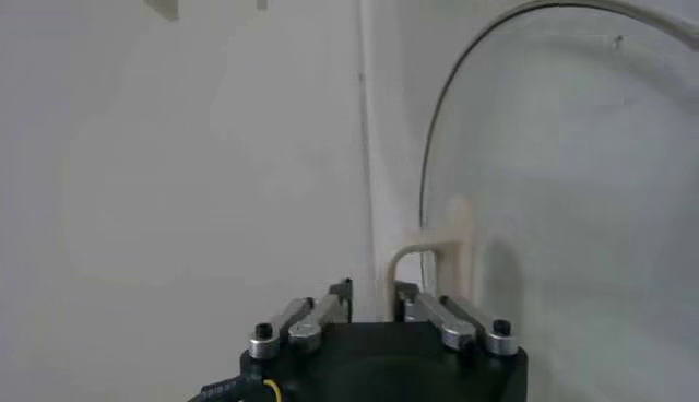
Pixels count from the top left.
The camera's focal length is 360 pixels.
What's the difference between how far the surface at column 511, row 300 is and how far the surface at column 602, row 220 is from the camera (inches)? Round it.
3 inches.
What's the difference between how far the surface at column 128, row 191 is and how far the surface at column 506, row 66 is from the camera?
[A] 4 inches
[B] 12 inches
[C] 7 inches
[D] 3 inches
B
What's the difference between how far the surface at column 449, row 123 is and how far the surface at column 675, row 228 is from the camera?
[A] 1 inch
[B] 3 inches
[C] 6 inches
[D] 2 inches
C
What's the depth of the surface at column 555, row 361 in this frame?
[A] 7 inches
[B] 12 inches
A
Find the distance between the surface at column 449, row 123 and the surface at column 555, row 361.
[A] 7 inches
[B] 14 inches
A
